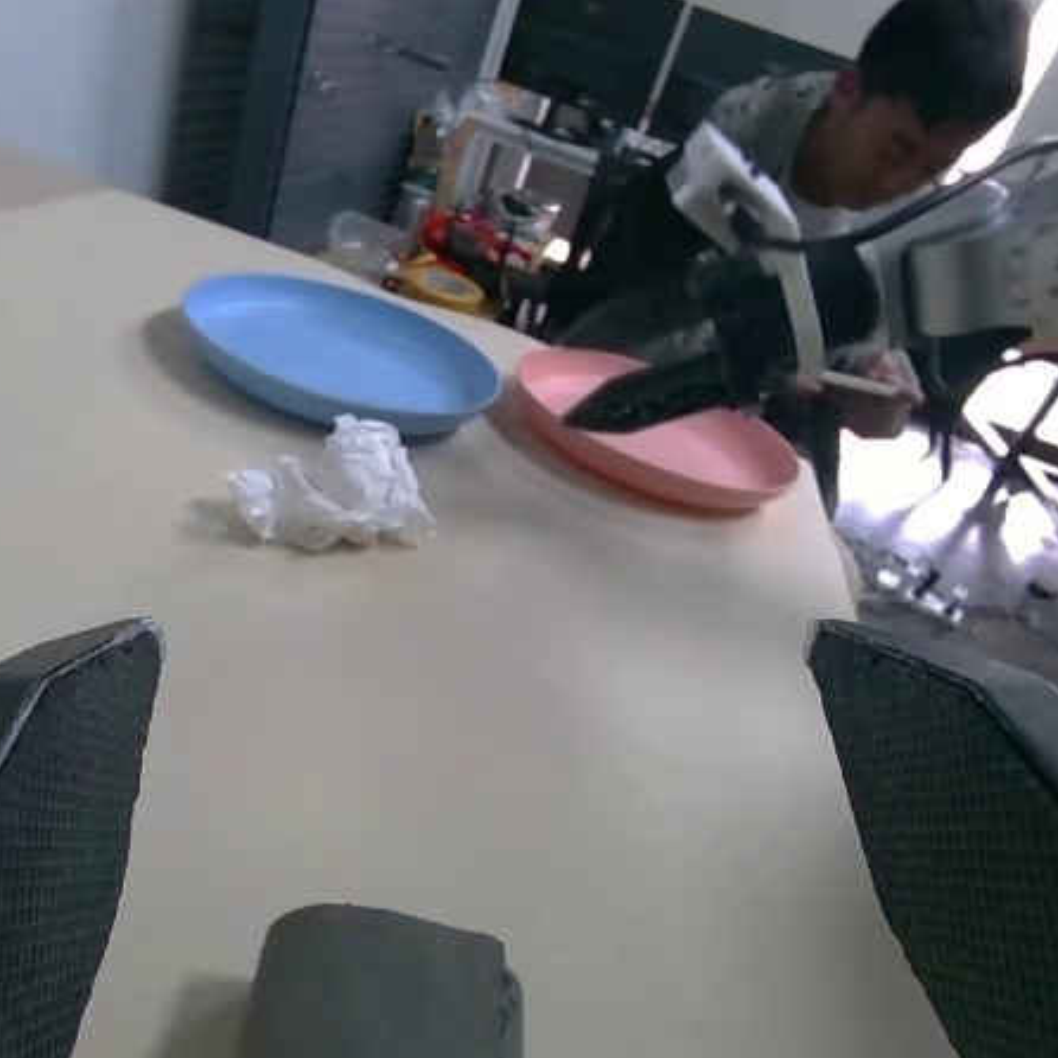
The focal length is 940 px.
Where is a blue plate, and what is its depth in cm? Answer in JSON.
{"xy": [316, 349], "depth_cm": 55.9}
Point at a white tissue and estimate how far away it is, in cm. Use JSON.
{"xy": [354, 494], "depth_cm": 38.1}
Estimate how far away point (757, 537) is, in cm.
52.8
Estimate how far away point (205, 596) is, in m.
0.337
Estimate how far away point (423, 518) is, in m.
0.399
